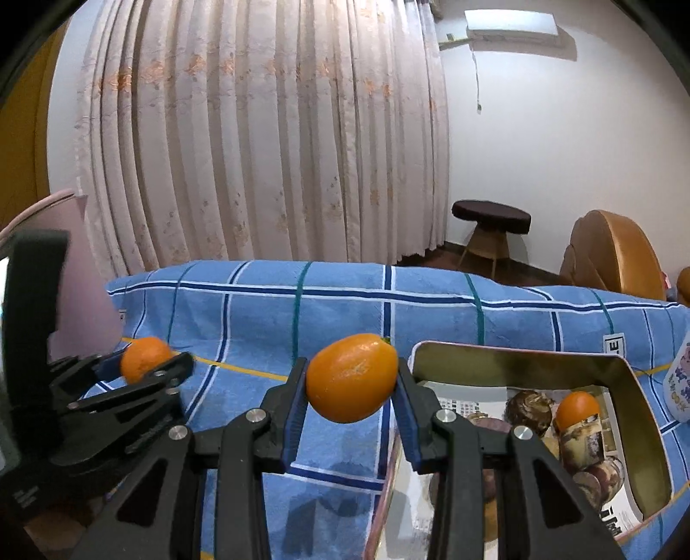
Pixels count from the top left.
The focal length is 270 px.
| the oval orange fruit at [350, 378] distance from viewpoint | 9.0 centimetres |
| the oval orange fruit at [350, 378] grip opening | 3.8 centimetres |
